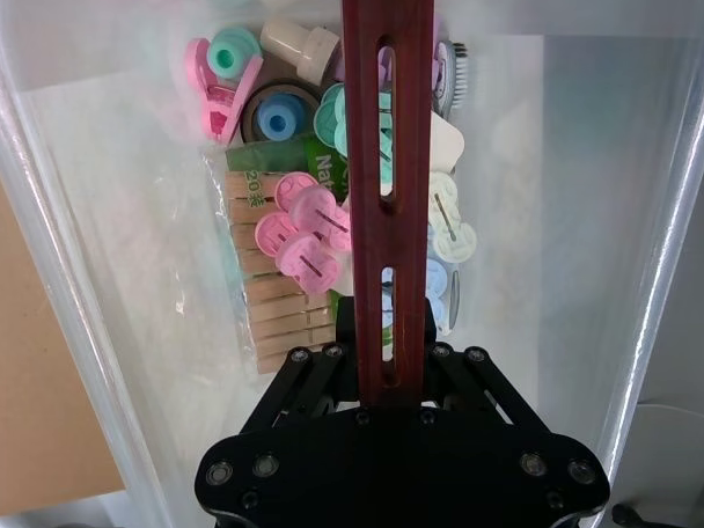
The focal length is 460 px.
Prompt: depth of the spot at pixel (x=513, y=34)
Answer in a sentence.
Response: The spot at pixel (x=513, y=34) lies at roughly 0.24 m from the camera.

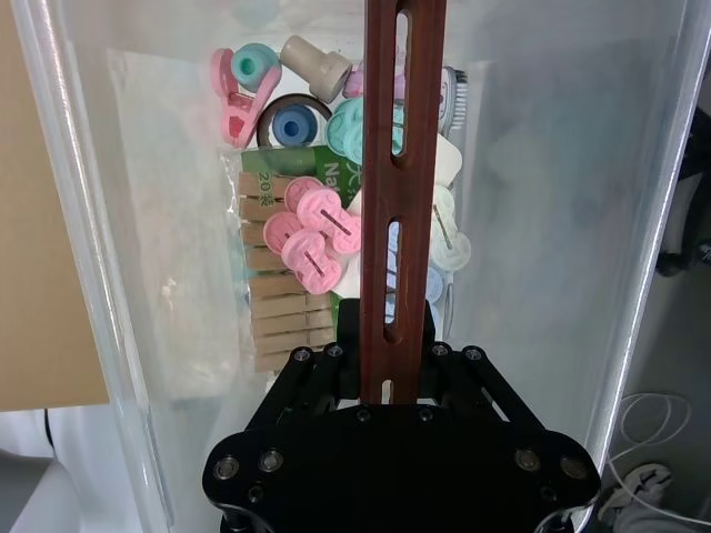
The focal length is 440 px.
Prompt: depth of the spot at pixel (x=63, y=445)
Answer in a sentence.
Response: The spot at pixel (x=63, y=445) lies at roughly 0.61 m from the camera.

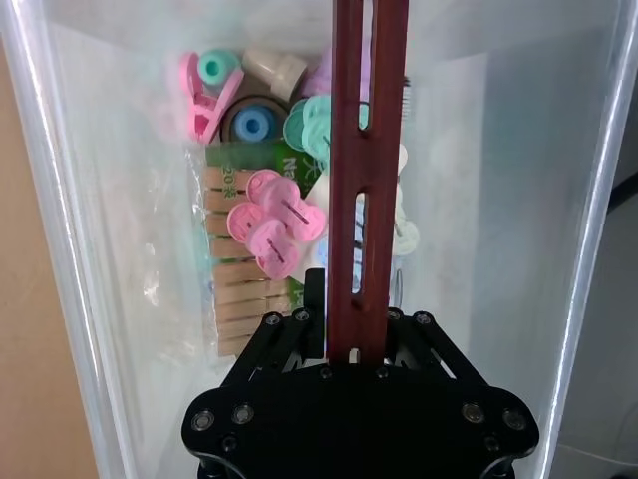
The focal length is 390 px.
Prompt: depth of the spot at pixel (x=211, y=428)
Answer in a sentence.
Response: The spot at pixel (x=211, y=428) lies at roughly 0.10 m from the camera.

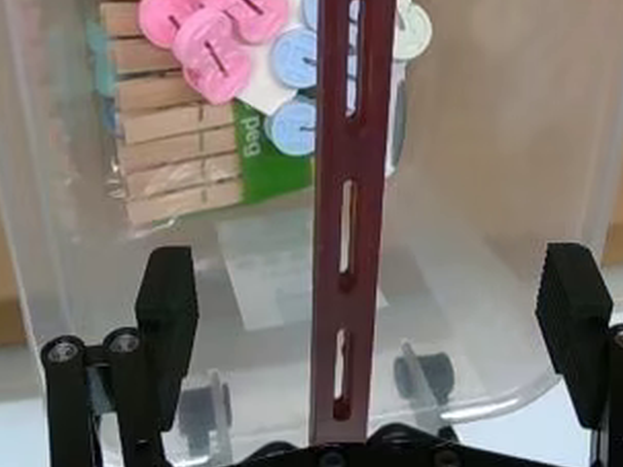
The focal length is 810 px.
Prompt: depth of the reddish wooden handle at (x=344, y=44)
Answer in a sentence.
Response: The reddish wooden handle at (x=344, y=44) lies at roughly 0.19 m from the camera.

